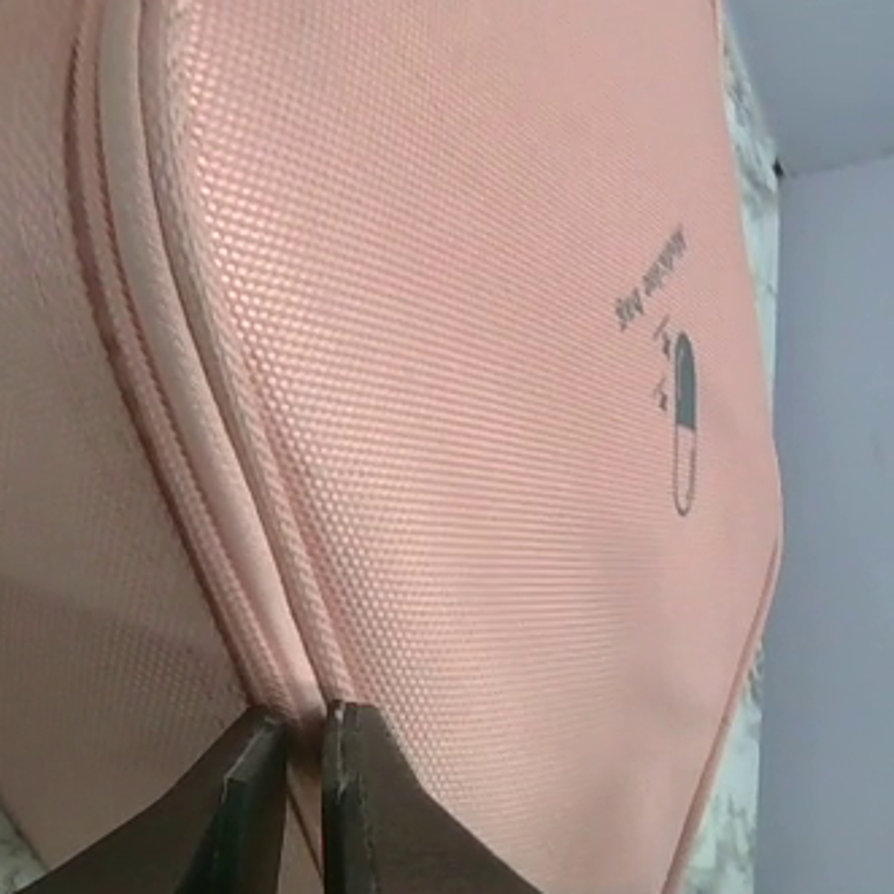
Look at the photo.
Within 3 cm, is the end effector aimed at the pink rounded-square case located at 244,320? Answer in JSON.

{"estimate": false}

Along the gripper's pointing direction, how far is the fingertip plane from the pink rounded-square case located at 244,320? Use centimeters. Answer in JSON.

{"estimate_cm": 2.0}

